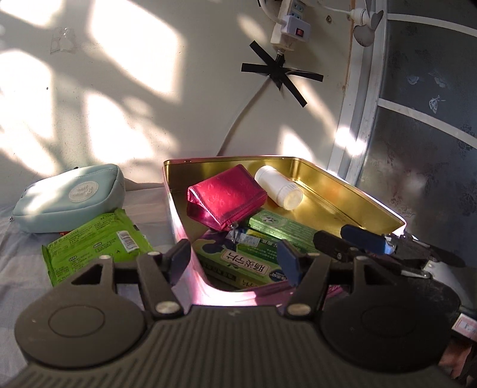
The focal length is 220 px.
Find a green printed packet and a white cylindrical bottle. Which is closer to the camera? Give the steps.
Green printed packet: at (111, 235), depth ≈ 21.8 cm
White cylindrical bottle: at (280, 189), depth ≈ 39.0 cm
Compare the depths: 21.8 < 39.0
Closer: green printed packet
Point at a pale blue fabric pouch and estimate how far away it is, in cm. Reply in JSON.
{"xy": [62, 202], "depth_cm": 24.3}
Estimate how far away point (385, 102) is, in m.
0.47
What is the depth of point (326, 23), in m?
0.41
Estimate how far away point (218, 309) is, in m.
0.06
